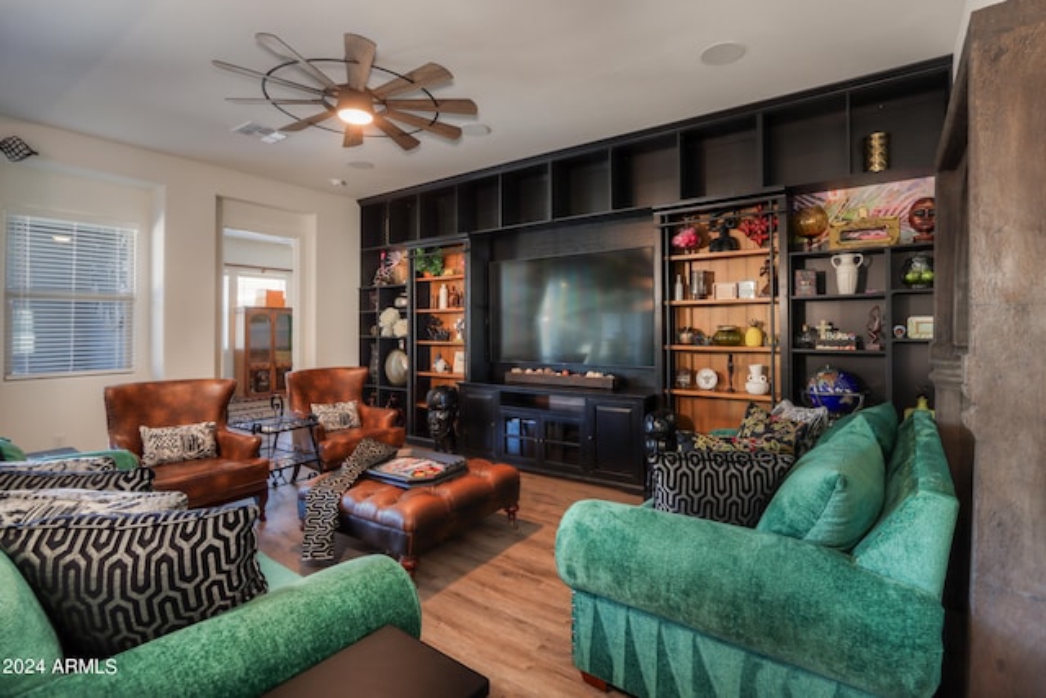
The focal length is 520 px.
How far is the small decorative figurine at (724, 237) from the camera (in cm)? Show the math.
Endpoints: (725, 219), (724, 251)
Real size: about 24.8 cm
Size in pixels = sqrt((725 - 724)^2 + (251 - 219)^2) = 32 px
Depth = focal length * real size / size in pixels = 520 * 24.8 / 32 = 403.0 cm
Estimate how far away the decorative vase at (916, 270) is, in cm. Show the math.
Endpoints: (918, 254), (918, 287)
Real size: about 20.5 cm
Size in pixels = 287 - 254 = 33 px
Depth = focal length * real size / size in pixels = 520 * 20.5 / 33 = 323.0 cm
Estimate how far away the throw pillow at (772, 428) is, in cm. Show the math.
Endpoints: (741, 420), (804, 440)
Real size: about 30.4 cm
Size in pixels = sqrt((804 - 741)^2 + (440 - 420)^2) = 66 px
Depth = focal length * real size / size in pixels = 520 * 30.4 / 66 = 239.5 cm
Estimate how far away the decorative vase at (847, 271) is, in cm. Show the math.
Endpoints: (847, 252), (847, 295)
Real size: about 28.7 cm
Size in pixels = 295 - 252 = 43 px
Depth = focal length * real size / size in pixels = 520 * 28.7 / 43 = 347.1 cm
